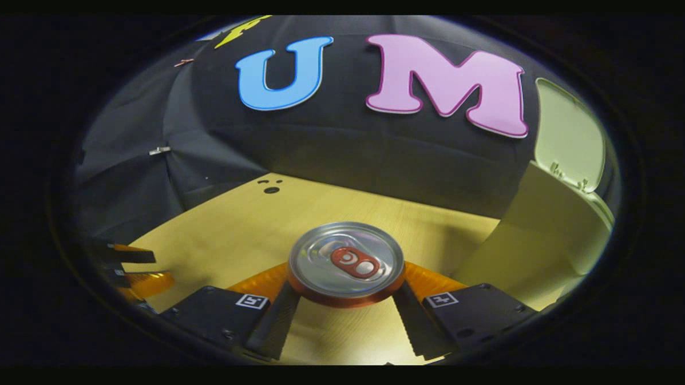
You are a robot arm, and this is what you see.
Operator: how far away is the spot at (x=253, y=301) from the camera in this shot
a. 2.1 cm b. 6.6 cm c. 3.7 cm d. 11.6 cm
Robot: b
Operator: how far away is the spot at (x=336, y=93) from the camera in this shot
a. 21.8 cm b. 37.8 cm c. 7.2 cm d. 12.5 cm
Robot: b
Operator: how far away is the spot at (x=438, y=229) from the camera in this shot
a. 20.7 cm b. 45.3 cm
Robot: b
Operator: how far away is the spot at (x=453, y=127) from the camera in this shot
a. 22.8 cm b. 32.5 cm
Robot: b
Operator: how far away is the spot at (x=212, y=103) from the camera in this shot
a. 88.8 cm b. 46.1 cm
Robot: b
Operator: how far away is the spot at (x=323, y=197) from the camera in this shot
a. 137.8 cm b. 91.7 cm c. 61.0 cm
Robot: c
